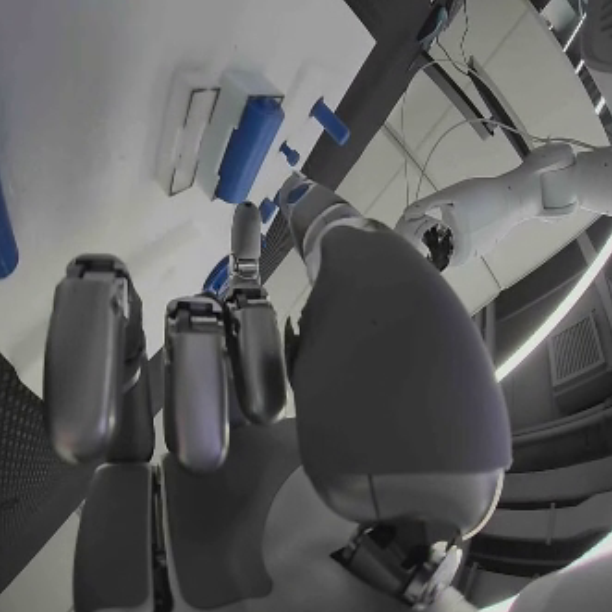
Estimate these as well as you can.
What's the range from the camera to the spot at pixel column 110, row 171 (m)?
0.084 m.

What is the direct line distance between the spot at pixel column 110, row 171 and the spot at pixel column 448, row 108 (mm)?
1533 mm.

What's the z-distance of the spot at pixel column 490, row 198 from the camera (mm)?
320 mm.

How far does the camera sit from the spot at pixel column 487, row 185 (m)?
0.325 m.

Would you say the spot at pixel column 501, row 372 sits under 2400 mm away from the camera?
Yep.

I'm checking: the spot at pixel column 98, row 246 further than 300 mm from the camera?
Nope.

